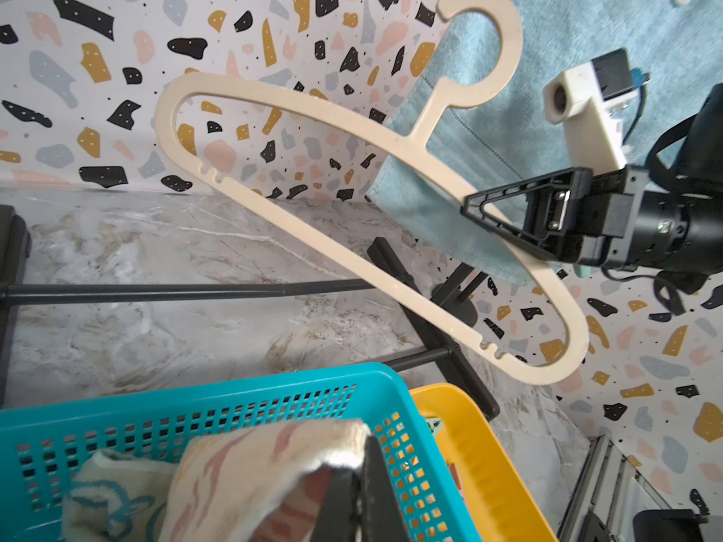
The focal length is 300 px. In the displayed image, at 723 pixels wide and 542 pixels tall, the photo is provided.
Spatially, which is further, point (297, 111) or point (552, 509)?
point (552, 509)

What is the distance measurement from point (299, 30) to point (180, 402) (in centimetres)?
52.6

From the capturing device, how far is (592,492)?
1.663 ft

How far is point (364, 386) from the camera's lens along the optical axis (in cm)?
32.1

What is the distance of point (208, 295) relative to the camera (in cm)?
38.3

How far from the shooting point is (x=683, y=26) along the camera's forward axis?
0.266 metres

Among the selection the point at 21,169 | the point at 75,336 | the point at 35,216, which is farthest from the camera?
the point at 21,169

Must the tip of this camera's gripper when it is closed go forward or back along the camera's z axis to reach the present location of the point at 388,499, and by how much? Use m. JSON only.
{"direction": "back", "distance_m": 0.026}

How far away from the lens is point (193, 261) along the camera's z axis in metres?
0.434

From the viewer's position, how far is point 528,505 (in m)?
0.353

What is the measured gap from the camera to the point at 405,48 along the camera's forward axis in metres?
0.625

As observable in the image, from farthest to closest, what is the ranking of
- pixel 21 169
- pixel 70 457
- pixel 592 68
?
pixel 21 169, pixel 592 68, pixel 70 457

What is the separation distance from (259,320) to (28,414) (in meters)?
0.252

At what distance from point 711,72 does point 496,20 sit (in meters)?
0.199

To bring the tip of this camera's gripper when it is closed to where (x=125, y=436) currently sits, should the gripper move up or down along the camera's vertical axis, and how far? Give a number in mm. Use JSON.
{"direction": "down", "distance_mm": 55}

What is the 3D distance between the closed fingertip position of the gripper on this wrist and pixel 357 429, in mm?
7

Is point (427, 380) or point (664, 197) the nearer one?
point (664, 197)

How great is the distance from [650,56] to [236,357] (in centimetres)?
50.2

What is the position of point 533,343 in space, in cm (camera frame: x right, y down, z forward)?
(40.2, 16.0, 71.4)

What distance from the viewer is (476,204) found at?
252 mm

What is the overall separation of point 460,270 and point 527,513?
1.024 feet

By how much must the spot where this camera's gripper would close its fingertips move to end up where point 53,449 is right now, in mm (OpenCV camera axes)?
(-193, 52, 91)

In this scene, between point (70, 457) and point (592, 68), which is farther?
point (592, 68)

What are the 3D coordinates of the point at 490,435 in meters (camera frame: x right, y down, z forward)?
(0.170, 0.204, 0.397)

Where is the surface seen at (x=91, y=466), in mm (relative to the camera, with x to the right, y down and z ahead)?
(-180, 122, 194)

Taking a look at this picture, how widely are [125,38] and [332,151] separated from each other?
1.267 feet

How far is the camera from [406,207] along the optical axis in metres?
0.418
